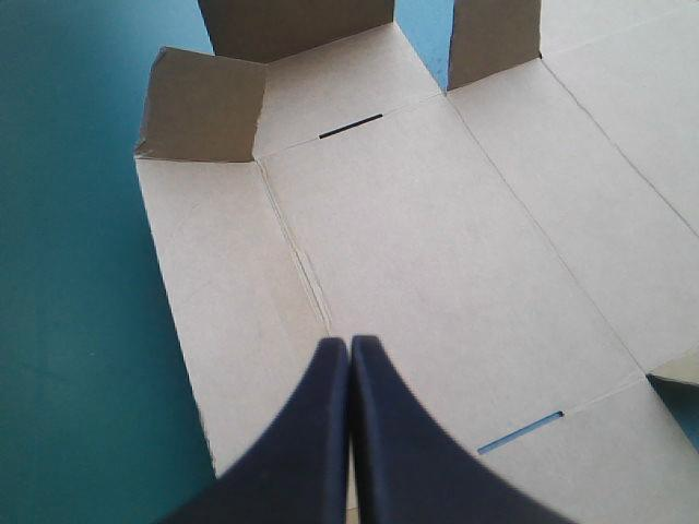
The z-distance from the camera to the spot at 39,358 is 0.39m.
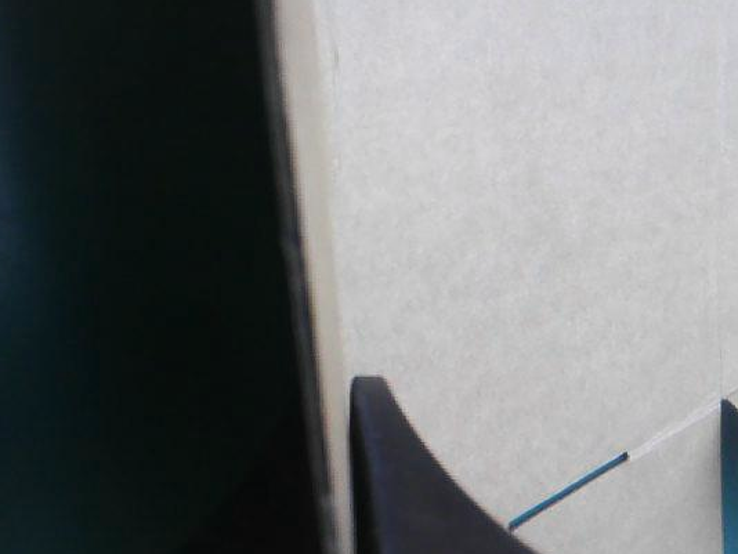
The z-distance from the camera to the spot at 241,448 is 0.17m.
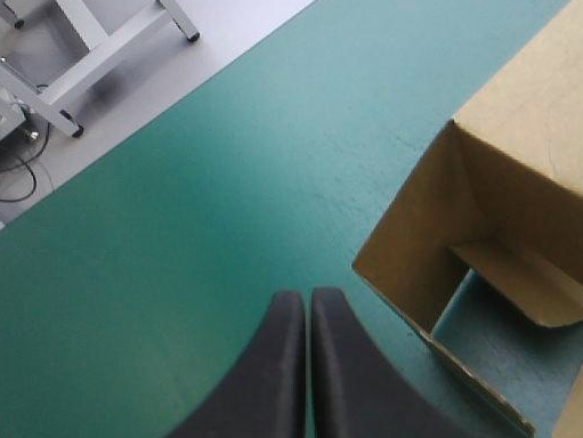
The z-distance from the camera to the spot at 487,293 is 0.46m.
